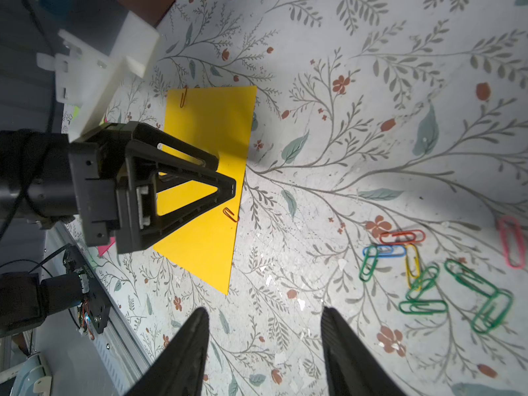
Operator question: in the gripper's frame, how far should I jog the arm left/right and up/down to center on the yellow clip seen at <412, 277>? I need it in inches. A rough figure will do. Go 4 inches to the right and 1 inch down.
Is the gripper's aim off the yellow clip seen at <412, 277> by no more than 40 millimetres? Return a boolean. False
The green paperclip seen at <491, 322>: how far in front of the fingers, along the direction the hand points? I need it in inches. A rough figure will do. 1 inch.
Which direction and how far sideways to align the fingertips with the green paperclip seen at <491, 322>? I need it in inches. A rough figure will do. Right 5 inches.
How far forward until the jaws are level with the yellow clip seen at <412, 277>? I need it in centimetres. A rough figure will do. 5 centimetres.
